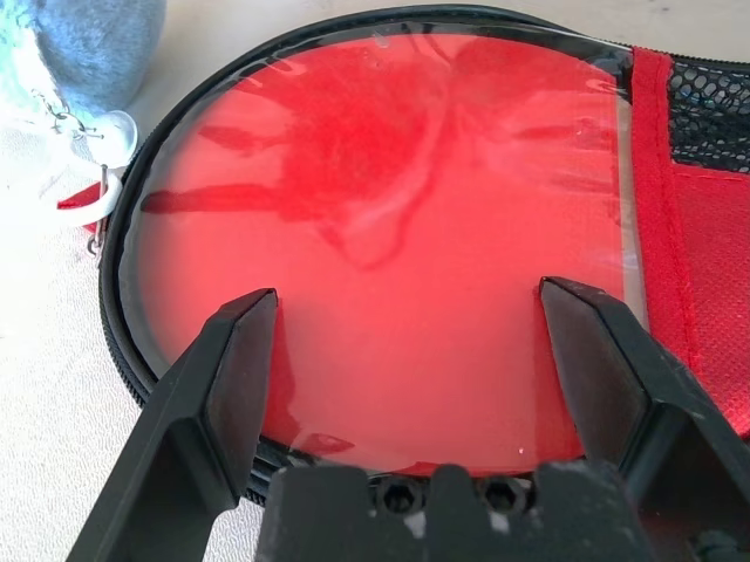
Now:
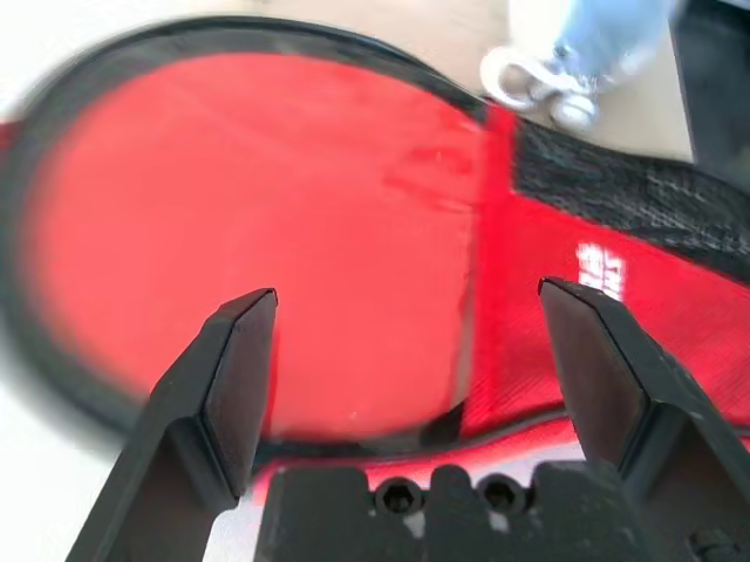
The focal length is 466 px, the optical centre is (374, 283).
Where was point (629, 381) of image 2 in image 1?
on the gripper
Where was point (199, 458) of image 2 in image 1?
on the gripper
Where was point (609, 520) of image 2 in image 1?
on the gripper
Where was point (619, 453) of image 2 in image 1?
on the gripper
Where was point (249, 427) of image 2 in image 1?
on the gripper
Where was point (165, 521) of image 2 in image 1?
on the gripper
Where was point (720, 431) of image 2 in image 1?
on the gripper
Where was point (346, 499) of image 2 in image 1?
on the gripper
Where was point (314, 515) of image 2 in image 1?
on the gripper
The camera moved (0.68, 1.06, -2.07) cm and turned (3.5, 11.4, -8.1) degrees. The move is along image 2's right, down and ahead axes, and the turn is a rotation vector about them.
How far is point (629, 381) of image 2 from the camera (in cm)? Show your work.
In image 1: it moves with the camera, so can't triangulate
Estimated depth ≈ 7.8 cm
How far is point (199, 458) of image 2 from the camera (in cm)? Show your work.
In image 1: it moves with the camera, so can't triangulate
Estimated depth ≈ 7.8 cm
